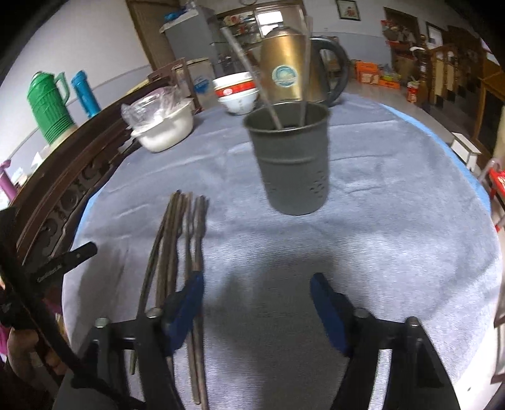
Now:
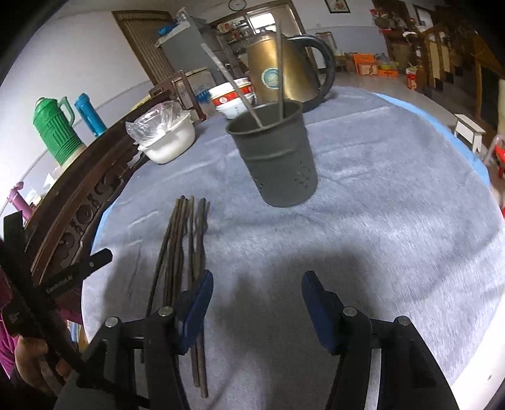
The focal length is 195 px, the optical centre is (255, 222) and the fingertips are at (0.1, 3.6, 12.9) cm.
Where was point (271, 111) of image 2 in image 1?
[292, 113]
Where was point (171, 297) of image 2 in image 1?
[164, 300]
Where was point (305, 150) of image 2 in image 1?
[324, 160]
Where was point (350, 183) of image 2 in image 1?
[362, 197]
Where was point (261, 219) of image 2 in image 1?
[268, 226]
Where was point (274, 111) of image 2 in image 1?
[295, 113]
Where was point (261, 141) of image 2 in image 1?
[280, 143]
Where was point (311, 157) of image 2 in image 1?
[327, 166]
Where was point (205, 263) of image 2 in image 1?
[203, 269]
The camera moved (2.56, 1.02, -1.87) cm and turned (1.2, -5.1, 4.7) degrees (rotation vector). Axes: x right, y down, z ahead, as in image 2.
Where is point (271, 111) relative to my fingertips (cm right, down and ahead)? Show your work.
Match in image 1: (292, 113)
Lens distortion: significant, but it mostly cancels in the depth
Without the rotation = (292, 113) rotated by (-1.2, 5.1, -4.7) degrees = (301, 113)
Shift in x = 301 - 271 = 30 px
Pixels from centre = 301 - 255 = 46 px
Depth = (focal length * move right - pixels from centre * move ahead) / shift = (195 * 2.56 - 46 * (-1.87)) / 30 = (499.2 - (-86.02)) / 30 = 585.22 / 30 = 19.5 cm
Right of the camera: about 1.8 cm
Down from the camera: about -12.6 cm
Offset = (right, down, depth) - fingertips = (1.8, -12.6, 19.5) - (0.1, 3.6, 12.9) = (1.7, -16.2, 6.6) cm
If I closed now, would that point be between the fingertips? no
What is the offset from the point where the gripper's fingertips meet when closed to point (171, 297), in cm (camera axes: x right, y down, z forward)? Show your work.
Match in image 1: (164, 300)
Lens distortion: significant, but it mostly cancels in the depth
Without the rotation = (164, 300) rotated by (-1.2, 5.1, -4.7) degrees = (190, 308)
Shift in x = 190 - 171 = 19 px
Pixels from centre = 190 - 255 = -65 px
Depth = (focal length * move right - pixels from centre * move ahead) / shift = (195 * 2.56 - (-65) * (-1.87)) / 19 = (499.2 - 121.55) / 19 = 377.65 / 19 = 19.9 cm
Right of the camera: about -9.7 cm
Down from the camera: about 8.7 cm
Offset = (right, down, depth) - fingertips = (-9.7, 8.7, 19.9) - (0.1, 3.6, 12.9) = (-9.8, 5.1, 7.0) cm
If I closed now, would that point be between the fingertips? no
